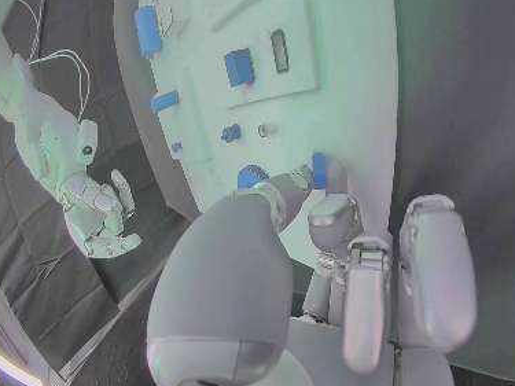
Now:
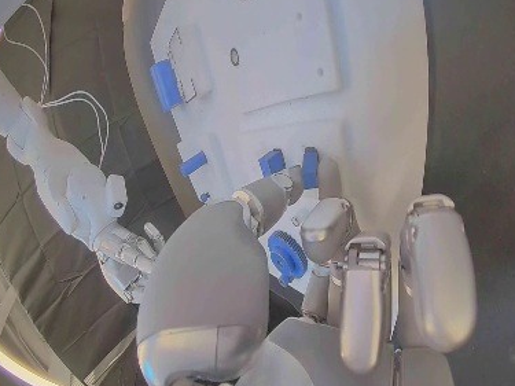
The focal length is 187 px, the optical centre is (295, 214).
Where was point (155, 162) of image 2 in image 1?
[137, 143]
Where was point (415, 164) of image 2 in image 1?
[386, 28]
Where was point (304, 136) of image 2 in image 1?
[270, 26]
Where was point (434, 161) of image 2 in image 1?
[408, 29]
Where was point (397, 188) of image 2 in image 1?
[370, 61]
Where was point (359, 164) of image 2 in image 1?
[326, 43]
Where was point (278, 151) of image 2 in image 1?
[244, 51]
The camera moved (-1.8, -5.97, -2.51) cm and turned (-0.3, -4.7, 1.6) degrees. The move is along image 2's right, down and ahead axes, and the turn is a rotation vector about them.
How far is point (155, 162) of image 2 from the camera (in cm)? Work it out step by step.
Match in image 1: (137, 143)
Lens distortion: too large to triangulate
Depth: about 90.0 cm
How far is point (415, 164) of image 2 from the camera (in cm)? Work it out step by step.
Match in image 1: (386, 28)
Lens distortion: too large to triangulate
Depth: about 9.7 cm
